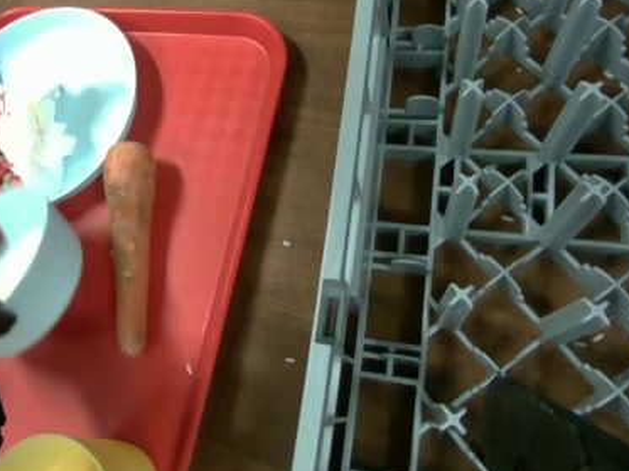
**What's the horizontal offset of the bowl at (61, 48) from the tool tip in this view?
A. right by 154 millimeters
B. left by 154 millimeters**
B

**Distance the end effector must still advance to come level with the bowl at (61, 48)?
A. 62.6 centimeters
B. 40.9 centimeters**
B

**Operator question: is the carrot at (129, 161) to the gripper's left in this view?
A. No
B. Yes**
B

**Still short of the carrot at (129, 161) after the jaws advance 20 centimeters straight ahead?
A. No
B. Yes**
B

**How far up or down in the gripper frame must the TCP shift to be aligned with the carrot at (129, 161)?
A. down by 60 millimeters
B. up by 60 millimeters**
A

